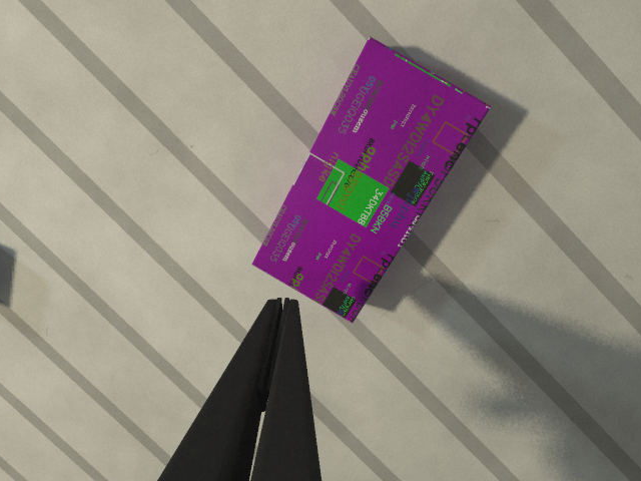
Please determine how far apart the spot at [438, 28] and the box @ [368, 178] are. Reply in plain English.
The distance separating the spot at [438, 28] and the box @ [368, 178] is roughly 6.6 cm.
In the actual world, the spot at [377, 435] is how far from the spot at [304, 78]? Reply in plain English.
The distance of the spot at [377, 435] from the spot at [304, 78] is about 17.9 cm.
What depth would a depth sensor at the camera report for the box @ [368, 178]? Reply in plain English.
The picture puts the box @ [368, 178] at a depth of 16.7 cm.
